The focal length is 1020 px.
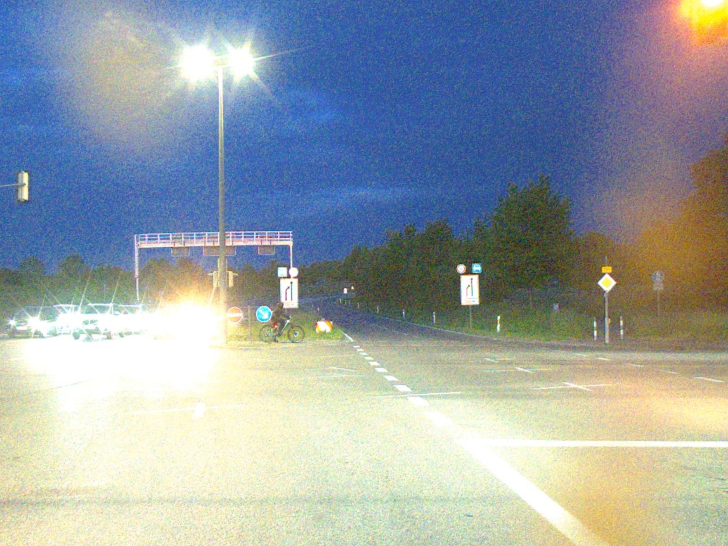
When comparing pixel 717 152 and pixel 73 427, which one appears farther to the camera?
pixel 717 152

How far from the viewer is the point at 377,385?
2136cm

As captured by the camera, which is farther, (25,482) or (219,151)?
(219,151)

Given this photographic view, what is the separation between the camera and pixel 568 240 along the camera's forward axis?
69.9 m

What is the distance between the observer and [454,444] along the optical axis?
11.8m

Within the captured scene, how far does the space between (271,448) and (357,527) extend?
4.17 metres

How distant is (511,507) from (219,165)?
35.4 meters

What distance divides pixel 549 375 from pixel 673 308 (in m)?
36.8

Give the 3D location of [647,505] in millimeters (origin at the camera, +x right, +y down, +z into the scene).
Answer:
(2246, 1759, 8124)

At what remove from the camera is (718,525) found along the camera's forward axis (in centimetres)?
747

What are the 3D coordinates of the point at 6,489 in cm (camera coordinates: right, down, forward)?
(-302, 175, 852)

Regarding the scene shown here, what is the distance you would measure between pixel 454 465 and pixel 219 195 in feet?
108

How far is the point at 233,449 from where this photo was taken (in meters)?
11.4

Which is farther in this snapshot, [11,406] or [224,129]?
[224,129]

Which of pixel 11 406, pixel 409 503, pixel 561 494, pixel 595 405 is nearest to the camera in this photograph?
pixel 409 503

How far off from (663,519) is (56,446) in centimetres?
670

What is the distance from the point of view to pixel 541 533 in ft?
23.0

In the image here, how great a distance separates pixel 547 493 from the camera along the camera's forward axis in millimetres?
8677

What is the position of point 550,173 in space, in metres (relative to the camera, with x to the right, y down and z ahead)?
(12.69, -6.45, 70.34)

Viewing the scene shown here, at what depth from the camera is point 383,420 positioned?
14.3 m

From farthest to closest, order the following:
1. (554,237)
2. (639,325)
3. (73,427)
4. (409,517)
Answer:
(554,237)
(639,325)
(73,427)
(409,517)

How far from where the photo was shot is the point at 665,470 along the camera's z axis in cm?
1003

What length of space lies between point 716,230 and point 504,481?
52182 mm
